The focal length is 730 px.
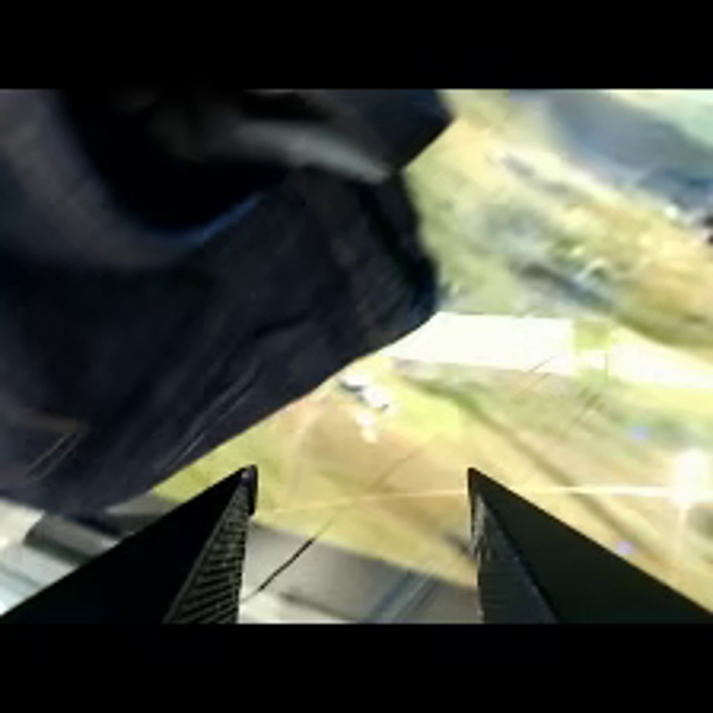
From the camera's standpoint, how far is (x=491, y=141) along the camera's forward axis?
0.208 metres

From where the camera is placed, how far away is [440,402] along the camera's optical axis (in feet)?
0.833

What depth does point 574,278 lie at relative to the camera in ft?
0.693

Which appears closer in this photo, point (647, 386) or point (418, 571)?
point (647, 386)

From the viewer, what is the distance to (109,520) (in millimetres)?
393

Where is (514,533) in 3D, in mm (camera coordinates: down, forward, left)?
(27, 143, -40)

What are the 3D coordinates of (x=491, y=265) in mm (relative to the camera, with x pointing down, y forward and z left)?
(-40, 224, -56)

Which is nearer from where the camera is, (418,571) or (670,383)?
(670,383)

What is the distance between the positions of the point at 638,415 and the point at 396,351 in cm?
8.1

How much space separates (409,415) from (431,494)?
0.106ft

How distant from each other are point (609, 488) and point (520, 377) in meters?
0.045

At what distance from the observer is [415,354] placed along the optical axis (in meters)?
0.252

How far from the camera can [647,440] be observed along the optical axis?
0.218 m

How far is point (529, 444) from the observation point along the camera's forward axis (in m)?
0.241

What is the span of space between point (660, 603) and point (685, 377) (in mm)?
115

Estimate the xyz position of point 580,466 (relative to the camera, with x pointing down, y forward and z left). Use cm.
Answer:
(2.3, 23.4, -8.7)

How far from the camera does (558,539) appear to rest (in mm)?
133

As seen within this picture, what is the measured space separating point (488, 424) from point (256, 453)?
0.111 m

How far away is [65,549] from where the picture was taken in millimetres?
440

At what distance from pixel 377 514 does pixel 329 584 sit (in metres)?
0.052
